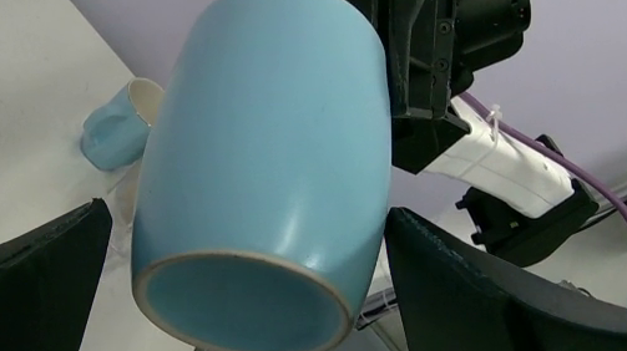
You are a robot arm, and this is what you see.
> How far do the fingertips need to slide left or right to match up with the light blue mug at (262, 203), in mm? A rough figure will do.
right: 6 mm
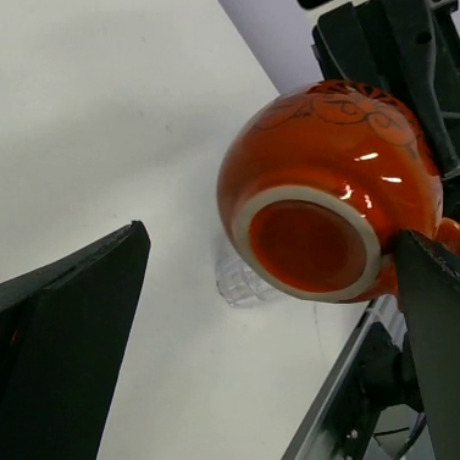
> How far do the fingertips need to slide left or right to match up with the cup at (330, 171), in mm? A rough figure will do.
right: 19 mm
